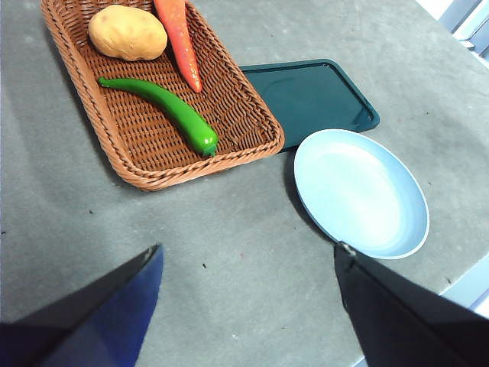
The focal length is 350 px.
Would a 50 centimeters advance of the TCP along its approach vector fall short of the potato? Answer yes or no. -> no
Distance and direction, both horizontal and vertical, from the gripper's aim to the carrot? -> left: 8.8 centimeters; up: 8.8 centimeters
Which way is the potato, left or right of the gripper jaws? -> left
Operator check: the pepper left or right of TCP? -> left
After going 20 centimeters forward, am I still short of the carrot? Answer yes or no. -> yes
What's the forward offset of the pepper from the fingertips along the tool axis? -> 27.9 centimeters
